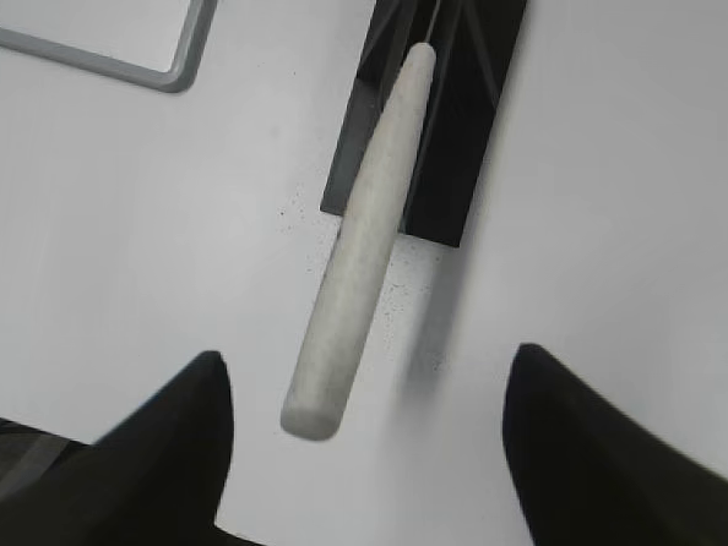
1. Tell me how much farther the gripper must advance to line up with the handle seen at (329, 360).
A) 0.079 metres
B) 0.045 metres
B
2. Test item: indicate whether the handle is located left or right of the gripper.
A) left
B) right
A
